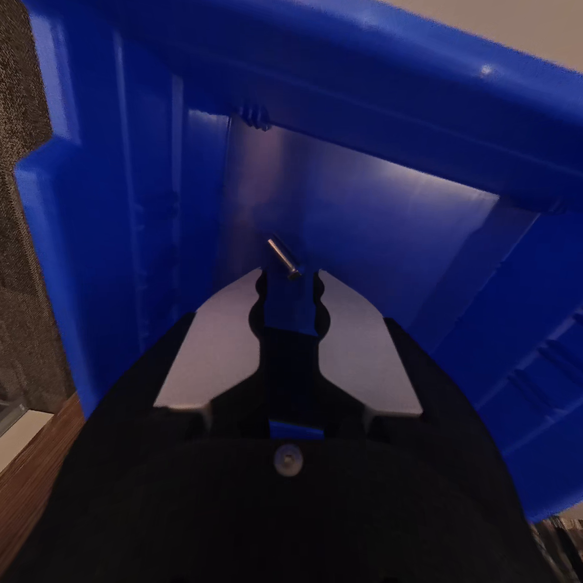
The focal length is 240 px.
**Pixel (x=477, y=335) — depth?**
Approximately 167 millimetres.

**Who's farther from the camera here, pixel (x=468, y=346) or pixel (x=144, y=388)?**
Pixel (x=468, y=346).

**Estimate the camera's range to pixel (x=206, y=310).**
Approximately 94 millimetres.

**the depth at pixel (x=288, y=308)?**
Approximately 185 millimetres.

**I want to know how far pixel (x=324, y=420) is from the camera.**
Approximately 135 millimetres.

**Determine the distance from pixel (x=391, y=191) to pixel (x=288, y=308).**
Approximately 102 millimetres.

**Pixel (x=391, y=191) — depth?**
Approximately 141 millimetres.

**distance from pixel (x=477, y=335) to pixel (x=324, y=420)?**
Approximately 120 millimetres.

